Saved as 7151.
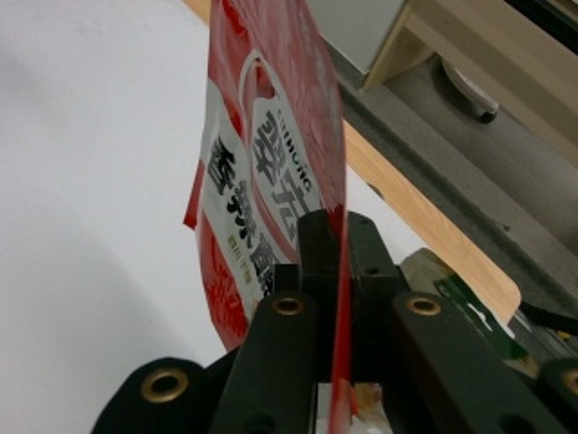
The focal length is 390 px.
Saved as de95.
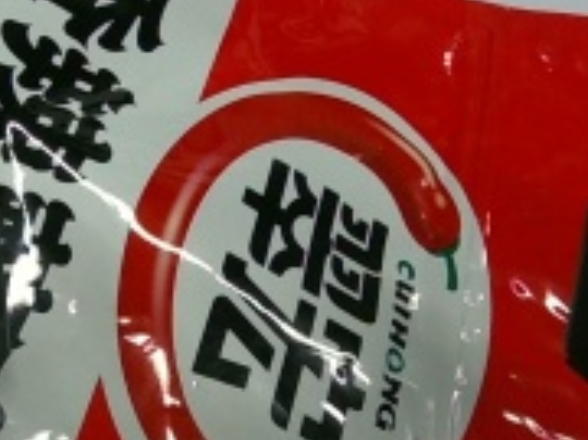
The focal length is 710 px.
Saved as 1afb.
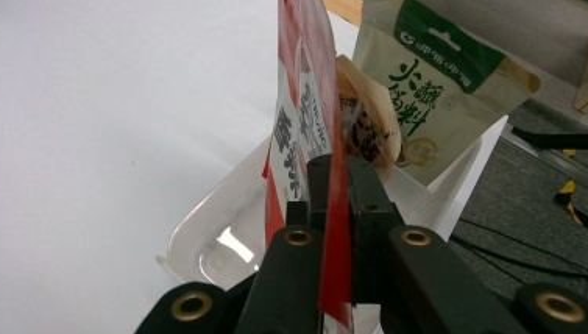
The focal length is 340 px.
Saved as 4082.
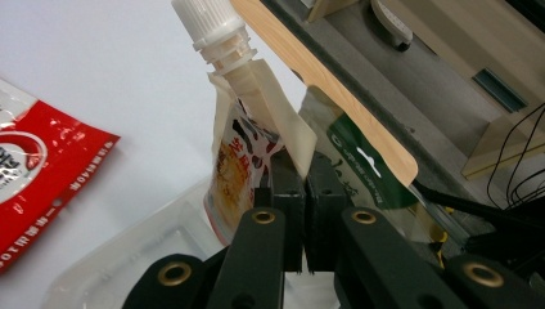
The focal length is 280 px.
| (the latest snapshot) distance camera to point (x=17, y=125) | 0.270 m |
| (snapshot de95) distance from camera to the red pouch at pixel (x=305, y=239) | 0.124 m |
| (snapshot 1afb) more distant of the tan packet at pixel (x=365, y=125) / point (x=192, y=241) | point (x=192, y=241) |
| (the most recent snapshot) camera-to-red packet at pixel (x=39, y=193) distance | 0.245 m |
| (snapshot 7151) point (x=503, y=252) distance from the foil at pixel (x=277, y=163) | 1.514 m |
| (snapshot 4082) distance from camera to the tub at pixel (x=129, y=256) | 0.251 m |
